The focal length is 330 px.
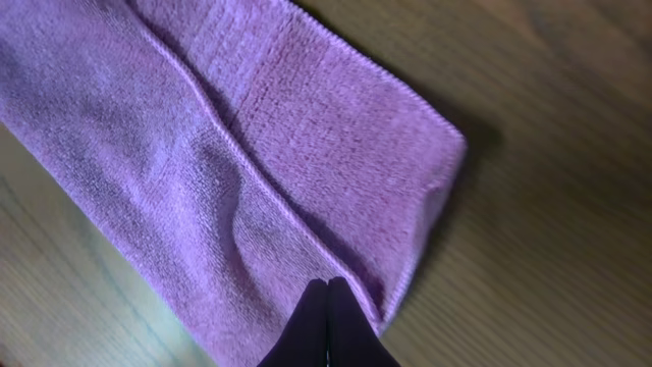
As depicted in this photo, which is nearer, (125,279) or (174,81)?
(174,81)

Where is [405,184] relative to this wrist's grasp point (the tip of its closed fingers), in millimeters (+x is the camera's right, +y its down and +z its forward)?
(38, -34, 56)

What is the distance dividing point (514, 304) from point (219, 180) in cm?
15.1

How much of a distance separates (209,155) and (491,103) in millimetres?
133

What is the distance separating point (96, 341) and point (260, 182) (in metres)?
0.174

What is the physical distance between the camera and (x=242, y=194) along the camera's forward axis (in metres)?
0.169

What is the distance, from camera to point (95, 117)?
17.8 cm

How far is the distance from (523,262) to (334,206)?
89mm

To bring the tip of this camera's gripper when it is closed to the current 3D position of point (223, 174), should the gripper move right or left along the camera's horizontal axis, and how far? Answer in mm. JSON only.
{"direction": "left", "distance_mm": 49}

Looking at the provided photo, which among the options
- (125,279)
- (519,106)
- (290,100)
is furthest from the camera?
(125,279)

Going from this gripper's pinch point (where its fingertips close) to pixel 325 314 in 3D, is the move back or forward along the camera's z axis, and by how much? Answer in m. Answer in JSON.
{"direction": "back", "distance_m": 0.021}

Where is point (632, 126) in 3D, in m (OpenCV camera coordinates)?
(0.124, -0.022, 0.131)

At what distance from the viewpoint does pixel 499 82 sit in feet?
0.462

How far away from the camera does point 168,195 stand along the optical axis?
0.169 meters

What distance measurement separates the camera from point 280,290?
16.5 centimetres

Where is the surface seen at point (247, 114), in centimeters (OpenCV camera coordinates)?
(-3.8, -3.4, 16.7)

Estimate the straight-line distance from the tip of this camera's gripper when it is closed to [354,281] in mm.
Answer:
64

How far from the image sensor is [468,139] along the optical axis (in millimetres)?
147

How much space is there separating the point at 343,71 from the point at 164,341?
0.196 metres

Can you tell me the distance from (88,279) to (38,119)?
10.7cm

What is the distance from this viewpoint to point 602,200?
0.451 feet

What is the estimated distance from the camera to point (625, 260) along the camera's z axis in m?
0.138

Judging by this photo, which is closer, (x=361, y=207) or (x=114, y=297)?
(x=361, y=207)

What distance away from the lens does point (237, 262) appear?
16.6cm

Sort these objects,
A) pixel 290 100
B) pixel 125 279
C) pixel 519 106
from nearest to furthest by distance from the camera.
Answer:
pixel 519 106, pixel 290 100, pixel 125 279

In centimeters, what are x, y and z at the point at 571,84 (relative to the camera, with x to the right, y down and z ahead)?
(10.2, -4.0, 13.4)
